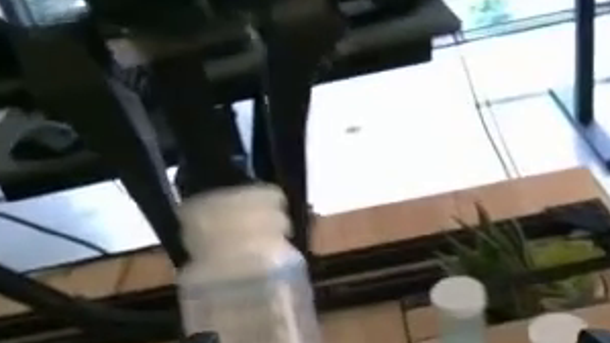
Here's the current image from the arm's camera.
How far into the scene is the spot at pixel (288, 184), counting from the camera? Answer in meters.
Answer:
About 0.244 meters
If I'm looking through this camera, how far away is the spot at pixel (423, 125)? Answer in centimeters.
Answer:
About 290.4 centimeters
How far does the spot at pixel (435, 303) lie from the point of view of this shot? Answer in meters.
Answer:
About 0.320 meters
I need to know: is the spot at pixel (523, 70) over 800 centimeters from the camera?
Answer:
Nope
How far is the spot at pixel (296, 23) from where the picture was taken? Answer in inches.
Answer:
About 9.1 inches
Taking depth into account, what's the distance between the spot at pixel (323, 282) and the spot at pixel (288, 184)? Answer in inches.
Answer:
About 17.5 inches
